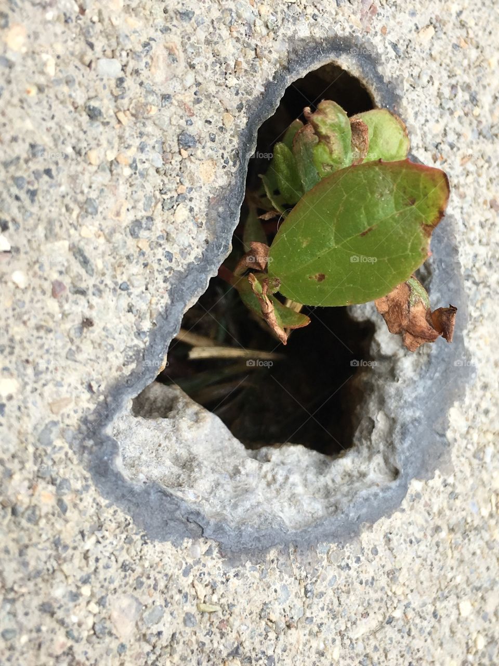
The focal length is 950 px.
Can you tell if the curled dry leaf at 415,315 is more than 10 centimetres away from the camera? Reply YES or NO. YES.
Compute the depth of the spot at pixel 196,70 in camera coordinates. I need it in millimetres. Roughly 203 millimetres.
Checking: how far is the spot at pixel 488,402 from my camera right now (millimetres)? Roughly 235 millimetres.
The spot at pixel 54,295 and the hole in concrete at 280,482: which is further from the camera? The hole in concrete at 280,482.
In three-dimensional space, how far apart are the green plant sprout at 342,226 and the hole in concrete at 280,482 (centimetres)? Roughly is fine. Roughly 6 centimetres.
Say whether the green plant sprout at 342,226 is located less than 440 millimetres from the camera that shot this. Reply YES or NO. YES.
